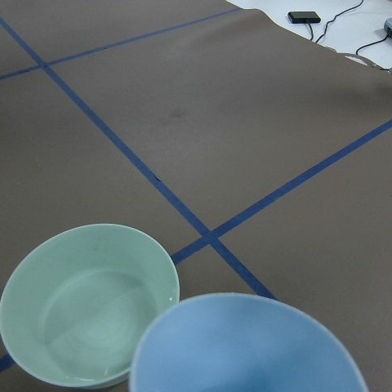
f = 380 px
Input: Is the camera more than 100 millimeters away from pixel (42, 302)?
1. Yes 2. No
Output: 1
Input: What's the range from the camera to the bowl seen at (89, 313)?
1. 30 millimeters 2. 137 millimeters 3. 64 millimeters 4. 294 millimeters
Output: 4
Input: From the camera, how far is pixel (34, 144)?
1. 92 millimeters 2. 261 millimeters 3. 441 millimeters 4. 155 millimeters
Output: 3
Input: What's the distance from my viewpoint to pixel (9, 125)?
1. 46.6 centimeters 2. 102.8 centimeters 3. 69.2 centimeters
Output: 1
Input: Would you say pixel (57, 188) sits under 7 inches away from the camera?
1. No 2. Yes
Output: 1
